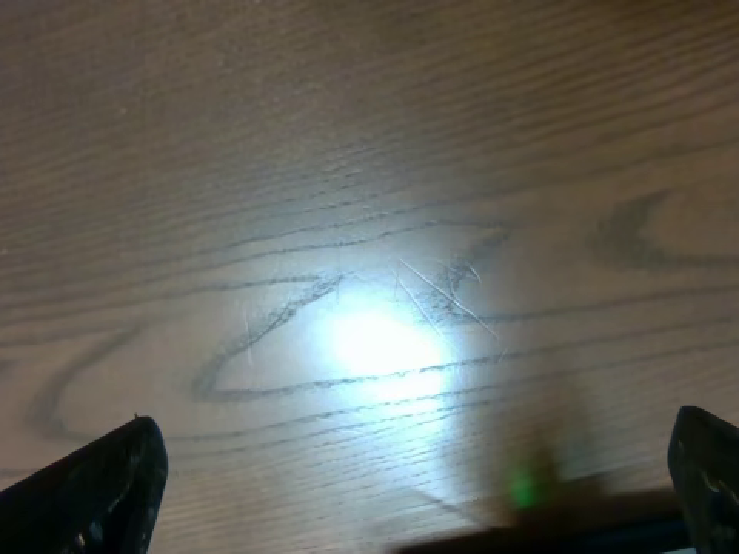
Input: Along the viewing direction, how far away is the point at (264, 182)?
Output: 0.241 meters
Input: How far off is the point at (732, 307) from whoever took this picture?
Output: 0.247 meters
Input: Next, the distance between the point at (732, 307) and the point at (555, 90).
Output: 0.150 meters
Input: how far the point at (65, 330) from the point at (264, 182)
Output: 0.138 meters
